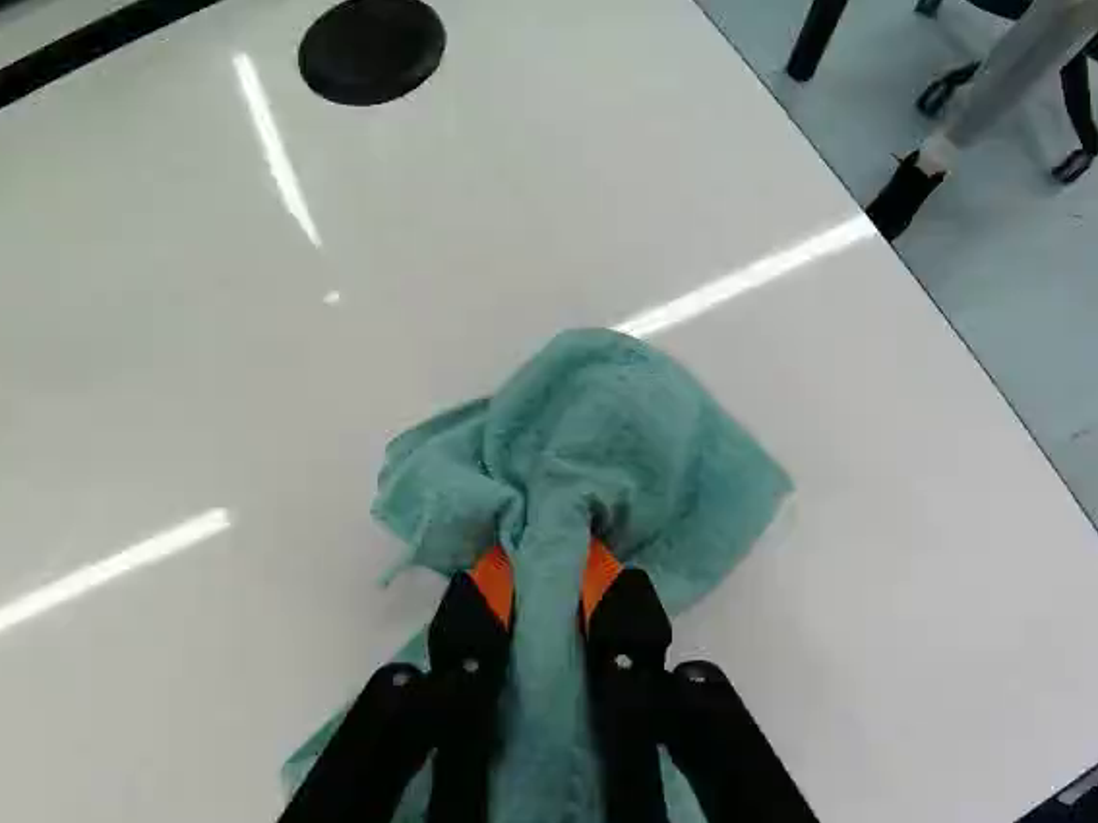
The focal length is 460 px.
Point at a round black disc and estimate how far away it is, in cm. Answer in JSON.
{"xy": [372, 49], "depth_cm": 27.4}
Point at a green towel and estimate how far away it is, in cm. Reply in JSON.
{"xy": [599, 440], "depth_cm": 14.4}
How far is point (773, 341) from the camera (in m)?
0.230
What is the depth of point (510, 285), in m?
0.240
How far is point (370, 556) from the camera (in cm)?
21.2
